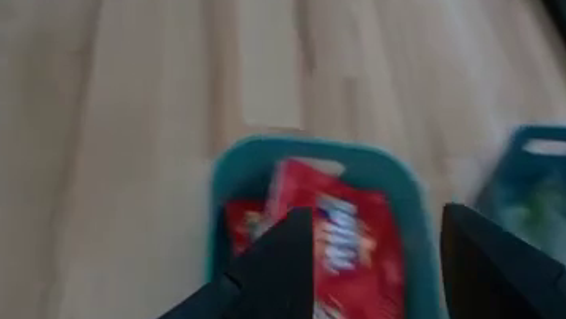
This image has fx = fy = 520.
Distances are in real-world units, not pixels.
### How much is the distance from the spot at 495,205 to the spot at 454,240? A rough figure will do. Write numbers in words.
twenty-two centimetres

### Can you measure the spot at 57,259 to the spot at 203,178? A rough figure will do. Write numbers in words.
eight centimetres

### how much further back is the spot at 57,259 compared to the spot at 512,273
A rough figure will do. Write numbers in words.
nineteen centimetres

### Where along the depth axis is the spot at 57,59, counting from the camera? A rough figure will do. Write numbers in words.
thirty-two centimetres

### Which lies at a shorter distance from the camera: the spot at 295,40 or the spot at 495,205?
the spot at 495,205

